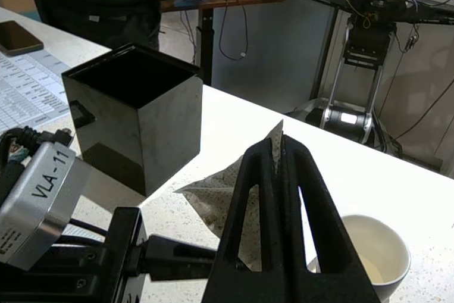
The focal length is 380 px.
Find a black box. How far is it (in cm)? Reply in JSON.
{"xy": [133, 90], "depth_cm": 60.0}
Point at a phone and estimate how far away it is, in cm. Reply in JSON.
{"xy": [14, 40], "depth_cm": 84.9}
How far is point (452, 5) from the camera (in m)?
1.210
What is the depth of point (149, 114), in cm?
46.8
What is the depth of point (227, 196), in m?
0.132
